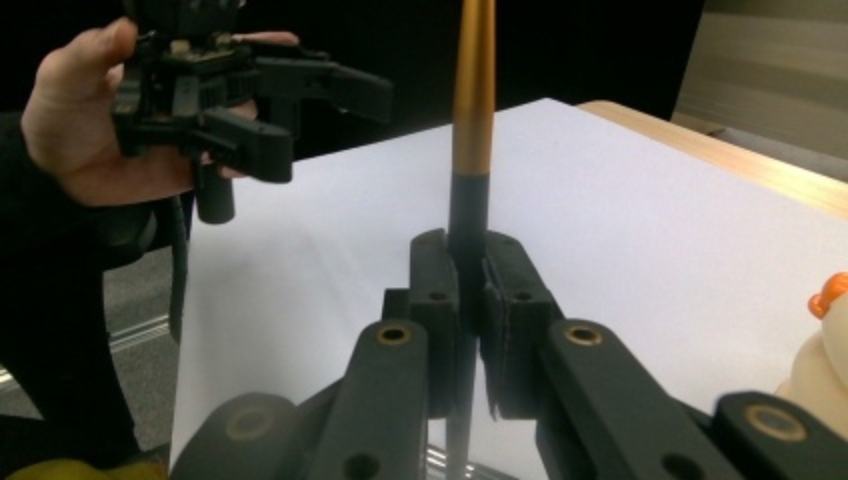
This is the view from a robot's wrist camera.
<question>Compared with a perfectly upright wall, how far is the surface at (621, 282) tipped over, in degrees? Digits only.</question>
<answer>90</answer>
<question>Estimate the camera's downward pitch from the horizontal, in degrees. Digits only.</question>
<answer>35</answer>
